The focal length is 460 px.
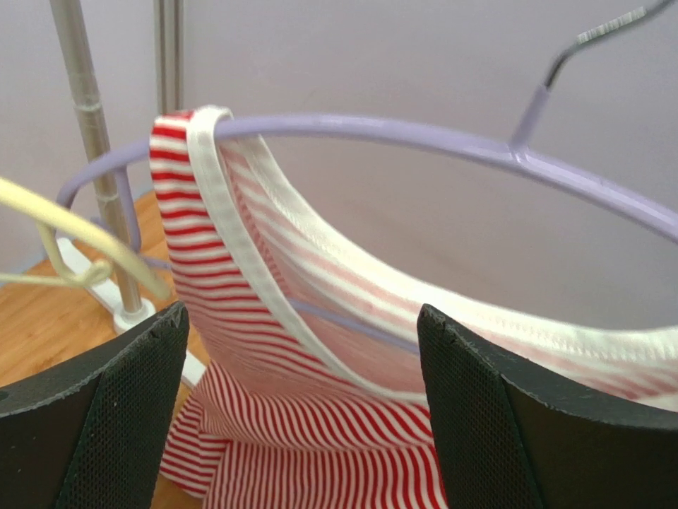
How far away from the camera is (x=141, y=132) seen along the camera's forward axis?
739 millimetres

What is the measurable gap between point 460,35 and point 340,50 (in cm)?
15.0

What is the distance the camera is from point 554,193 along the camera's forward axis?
540 millimetres

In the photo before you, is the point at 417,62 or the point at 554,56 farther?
the point at 417,62

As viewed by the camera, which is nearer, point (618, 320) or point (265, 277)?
point (265, 277)

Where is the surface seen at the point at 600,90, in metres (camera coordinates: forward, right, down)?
(0.464, 0.253, -0.159)

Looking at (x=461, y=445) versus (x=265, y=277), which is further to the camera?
(x=265, y=277)

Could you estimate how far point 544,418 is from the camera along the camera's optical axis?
73mm

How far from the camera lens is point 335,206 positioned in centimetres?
71.5

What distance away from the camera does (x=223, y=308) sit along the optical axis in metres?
0.23

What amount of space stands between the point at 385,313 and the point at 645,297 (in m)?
0.49

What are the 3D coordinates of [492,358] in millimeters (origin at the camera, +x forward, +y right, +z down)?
(102, 33, 22)

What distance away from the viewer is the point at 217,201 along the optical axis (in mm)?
190

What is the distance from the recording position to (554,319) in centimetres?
64.1

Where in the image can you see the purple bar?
[441,143]

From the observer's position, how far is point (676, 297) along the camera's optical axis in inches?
21.60

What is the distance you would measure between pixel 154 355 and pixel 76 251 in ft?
2.18

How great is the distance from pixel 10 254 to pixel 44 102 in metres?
0.23
